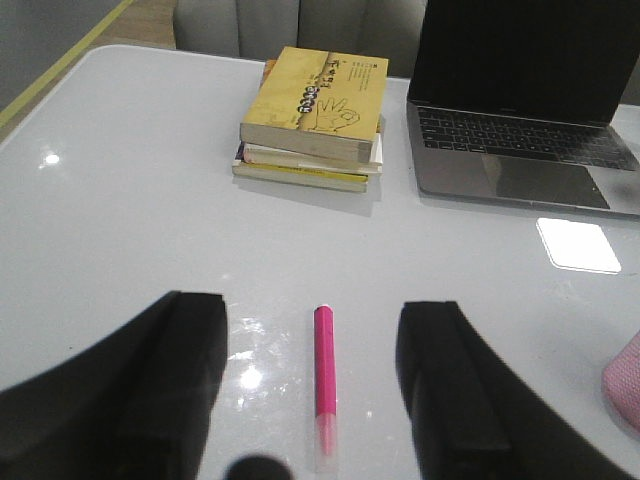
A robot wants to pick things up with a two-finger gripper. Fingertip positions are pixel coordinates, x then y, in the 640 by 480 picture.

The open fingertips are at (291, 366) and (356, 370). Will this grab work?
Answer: Yes

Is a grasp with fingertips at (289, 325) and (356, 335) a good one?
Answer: Yes

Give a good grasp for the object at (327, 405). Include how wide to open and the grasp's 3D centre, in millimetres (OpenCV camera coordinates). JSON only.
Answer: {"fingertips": [[300, 369], [348, 372]], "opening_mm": 37, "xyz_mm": [3, 118, 380]}

